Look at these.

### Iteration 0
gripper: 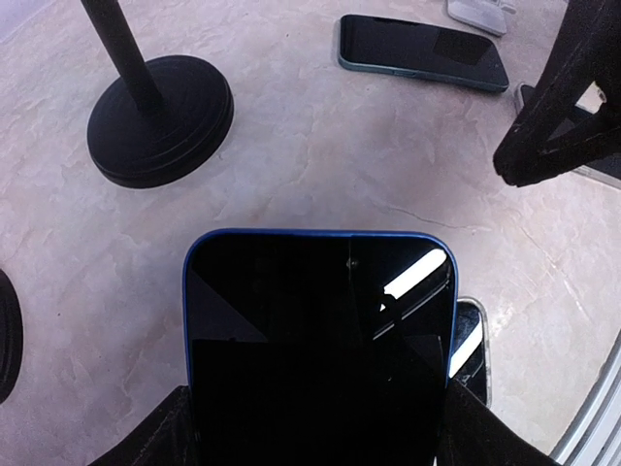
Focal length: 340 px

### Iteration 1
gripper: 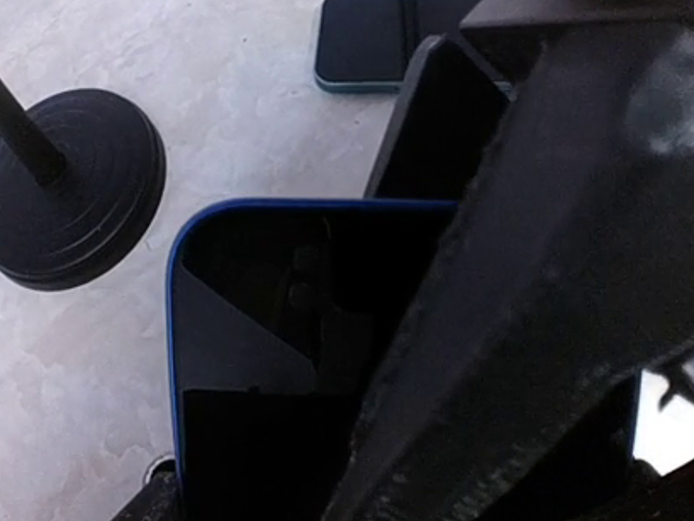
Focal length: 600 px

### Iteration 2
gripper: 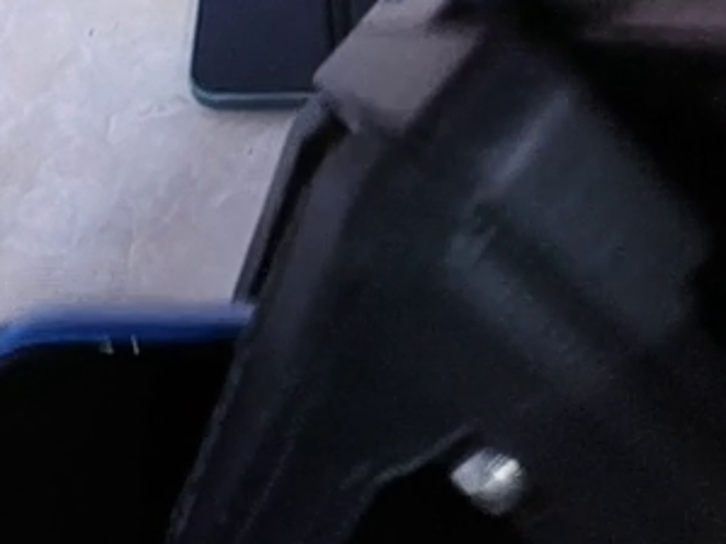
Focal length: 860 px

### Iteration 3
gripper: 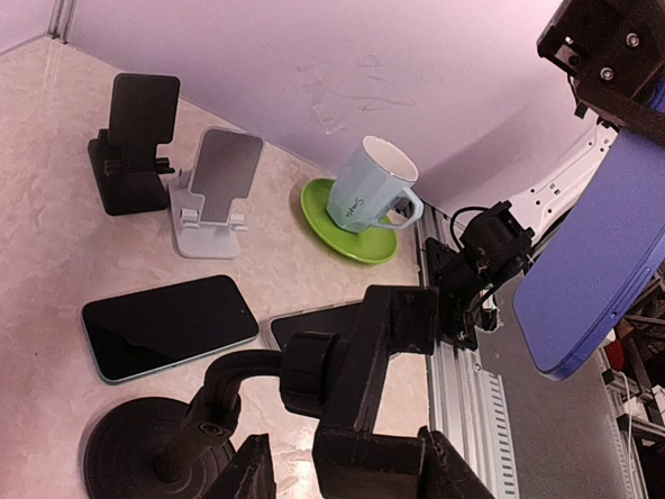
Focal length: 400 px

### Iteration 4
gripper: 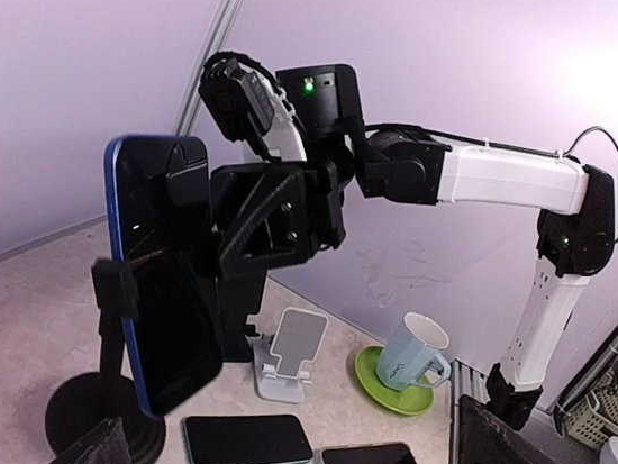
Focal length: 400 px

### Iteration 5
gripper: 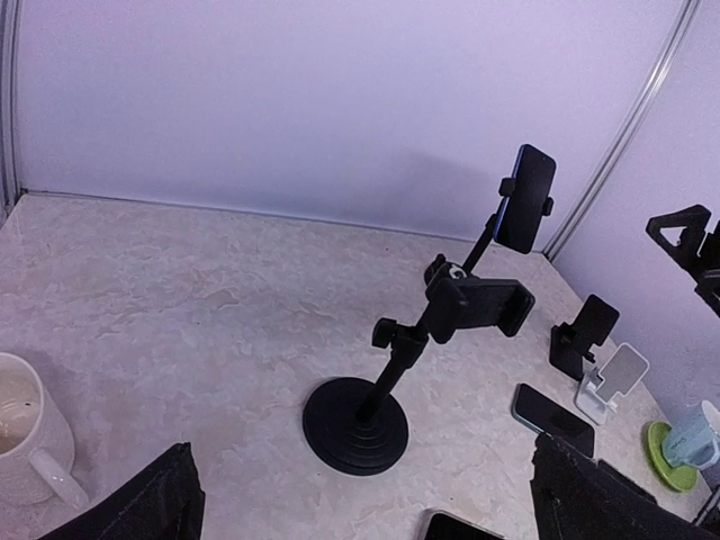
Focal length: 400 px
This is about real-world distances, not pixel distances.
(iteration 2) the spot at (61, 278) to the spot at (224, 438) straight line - 22.8cm
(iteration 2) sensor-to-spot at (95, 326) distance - 7.4cm
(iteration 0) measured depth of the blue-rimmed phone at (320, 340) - 8.2cm
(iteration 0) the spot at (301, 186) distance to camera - 21.0cm
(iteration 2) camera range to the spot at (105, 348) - 7.3cm
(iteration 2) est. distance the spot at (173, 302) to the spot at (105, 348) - 20.1cm
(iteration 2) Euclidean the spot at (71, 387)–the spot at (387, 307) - 3.6cm
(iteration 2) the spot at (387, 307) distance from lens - 5.3cm
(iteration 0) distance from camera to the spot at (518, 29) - 28.6cm
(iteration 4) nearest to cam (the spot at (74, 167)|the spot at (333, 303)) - The spot at (74, 167)
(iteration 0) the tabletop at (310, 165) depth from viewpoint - 21.5cm
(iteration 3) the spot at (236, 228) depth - 38.4cm
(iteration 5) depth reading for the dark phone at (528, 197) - 50.9cm
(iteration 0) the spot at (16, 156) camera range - 21.4cm
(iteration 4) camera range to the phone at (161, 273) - 18.6cm
